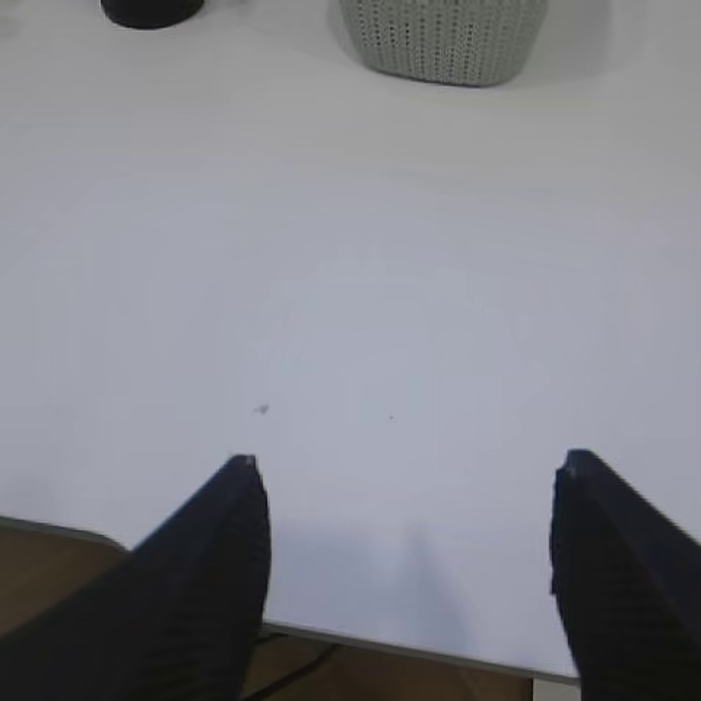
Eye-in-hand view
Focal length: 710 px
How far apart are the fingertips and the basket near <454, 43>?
About 0.42m
